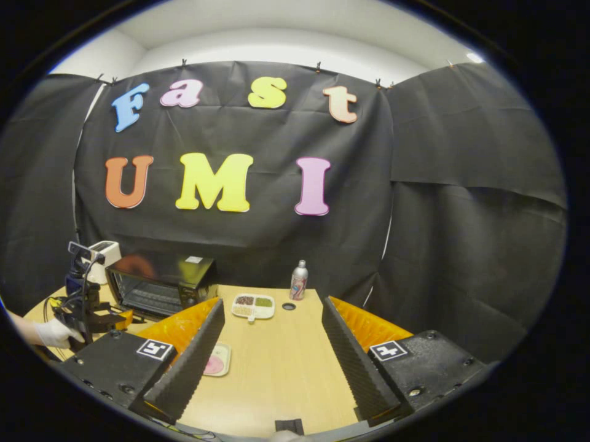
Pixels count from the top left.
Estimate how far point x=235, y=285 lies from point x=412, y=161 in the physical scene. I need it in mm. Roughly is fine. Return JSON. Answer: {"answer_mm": 1065}
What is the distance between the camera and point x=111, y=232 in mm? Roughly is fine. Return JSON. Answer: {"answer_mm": 612}
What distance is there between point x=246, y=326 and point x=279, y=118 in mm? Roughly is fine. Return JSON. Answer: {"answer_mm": 973}
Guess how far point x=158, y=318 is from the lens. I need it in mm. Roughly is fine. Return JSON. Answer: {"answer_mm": 438}
